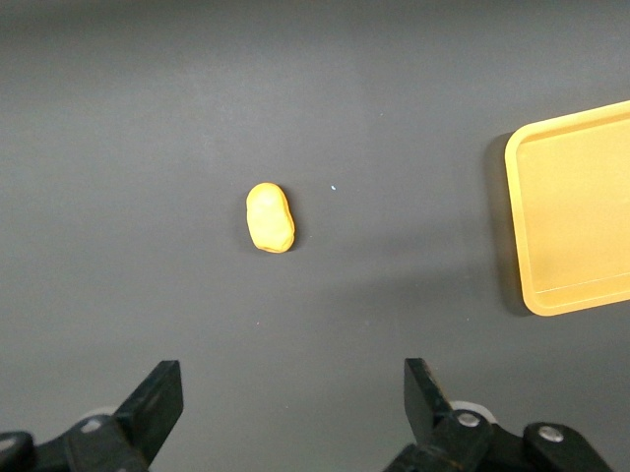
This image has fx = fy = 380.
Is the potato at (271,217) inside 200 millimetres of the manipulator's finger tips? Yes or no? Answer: no
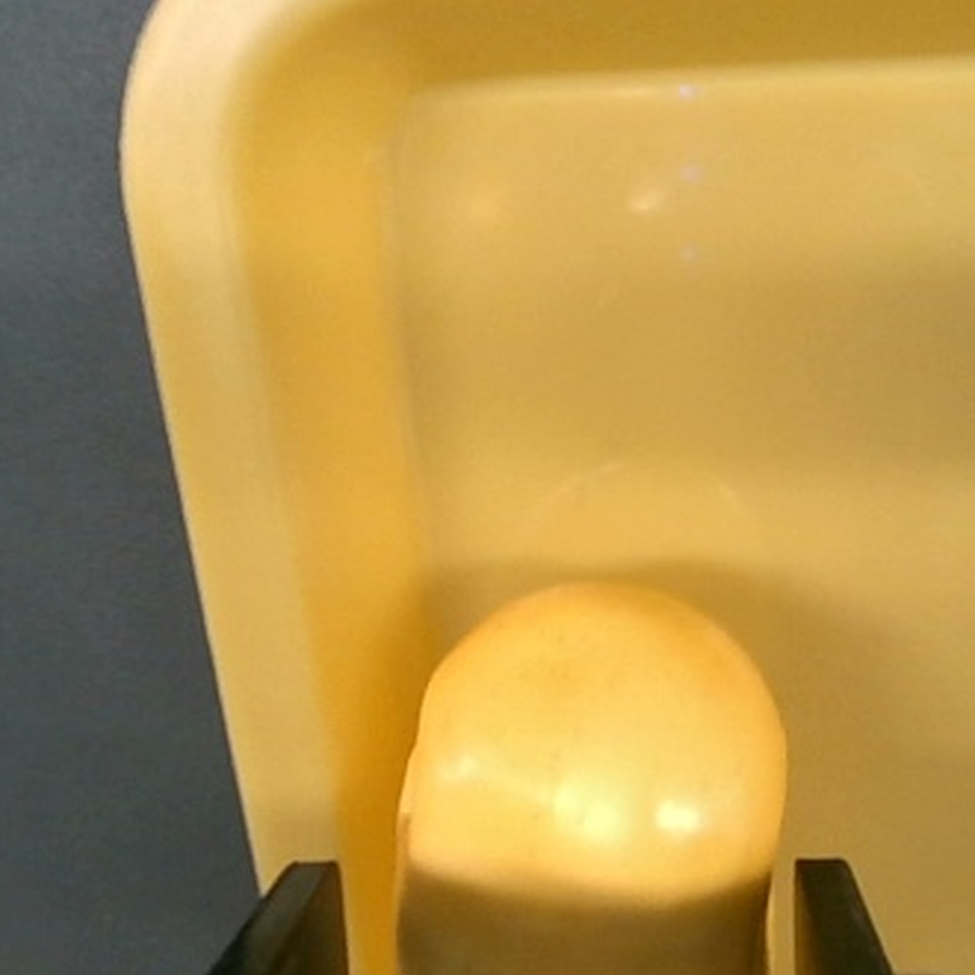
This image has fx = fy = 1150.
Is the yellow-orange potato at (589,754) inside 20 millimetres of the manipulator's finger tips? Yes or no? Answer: no
